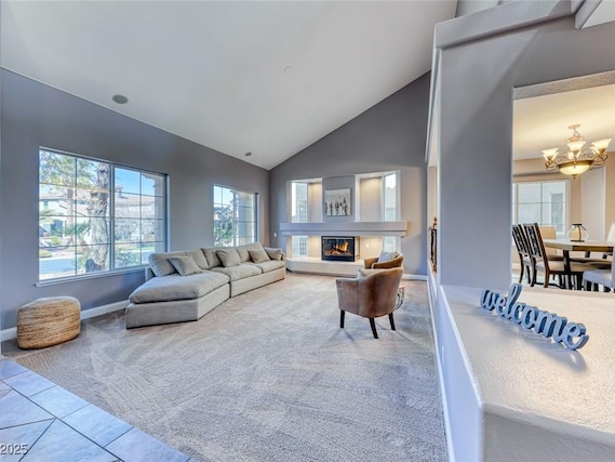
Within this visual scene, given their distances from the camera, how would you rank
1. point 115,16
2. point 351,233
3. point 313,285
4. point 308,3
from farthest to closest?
point 351,233, point 313,285, point 308,3, point 115,16

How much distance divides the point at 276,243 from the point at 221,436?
6.35m

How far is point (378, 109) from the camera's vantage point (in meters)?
6.62

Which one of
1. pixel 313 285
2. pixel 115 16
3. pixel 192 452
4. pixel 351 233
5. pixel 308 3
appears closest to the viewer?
pixel 192 452

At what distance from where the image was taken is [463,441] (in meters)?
1.08

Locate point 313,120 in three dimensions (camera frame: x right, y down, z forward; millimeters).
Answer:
(166, -2603, 6362)

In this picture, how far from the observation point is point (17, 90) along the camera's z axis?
3249 millimetres

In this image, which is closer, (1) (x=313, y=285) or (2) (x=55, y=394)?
(2) (x=55, y=394)

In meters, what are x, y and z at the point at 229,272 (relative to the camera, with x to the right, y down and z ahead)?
(-1.38, 0.74, 4.85)

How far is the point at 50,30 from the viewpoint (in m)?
2.98

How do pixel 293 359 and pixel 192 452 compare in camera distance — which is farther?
pixel 293 359

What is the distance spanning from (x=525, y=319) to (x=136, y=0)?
440 centimetres

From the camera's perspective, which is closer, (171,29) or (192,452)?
(192,452)

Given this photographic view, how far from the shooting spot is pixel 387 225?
6.44m

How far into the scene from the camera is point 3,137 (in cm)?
312

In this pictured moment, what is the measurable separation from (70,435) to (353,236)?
5.99m

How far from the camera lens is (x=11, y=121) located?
3199 millimetres

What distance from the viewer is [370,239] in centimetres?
707

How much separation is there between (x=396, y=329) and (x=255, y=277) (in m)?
2.98

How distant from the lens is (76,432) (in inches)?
60.3

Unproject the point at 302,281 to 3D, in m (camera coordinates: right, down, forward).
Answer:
(-0.11, 1.14, 6.06)

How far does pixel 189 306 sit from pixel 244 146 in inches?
164

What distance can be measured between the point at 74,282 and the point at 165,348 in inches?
79.7
